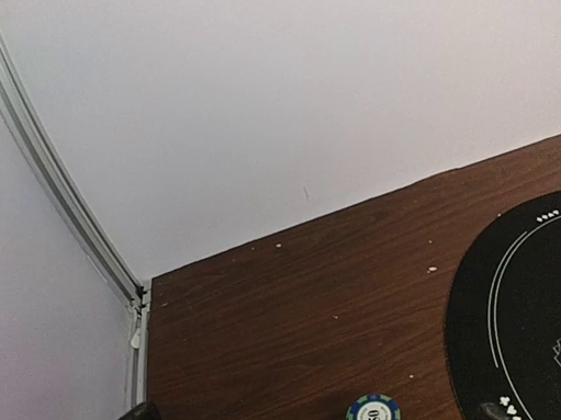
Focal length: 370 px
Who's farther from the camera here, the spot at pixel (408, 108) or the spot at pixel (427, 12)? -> the spot at pixel (408, 108)
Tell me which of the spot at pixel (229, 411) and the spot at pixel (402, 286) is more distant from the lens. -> the spot at pixel (402, 286)
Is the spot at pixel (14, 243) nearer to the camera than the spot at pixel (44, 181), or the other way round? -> the spot at pixel (14, 243)
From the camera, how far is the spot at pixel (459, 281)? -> 36.9 cm
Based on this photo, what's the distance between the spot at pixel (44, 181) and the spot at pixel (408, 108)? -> 50.8 cm
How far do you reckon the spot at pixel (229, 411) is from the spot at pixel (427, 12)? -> 54.4 cm
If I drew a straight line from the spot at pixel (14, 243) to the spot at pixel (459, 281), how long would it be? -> 48.1 cm
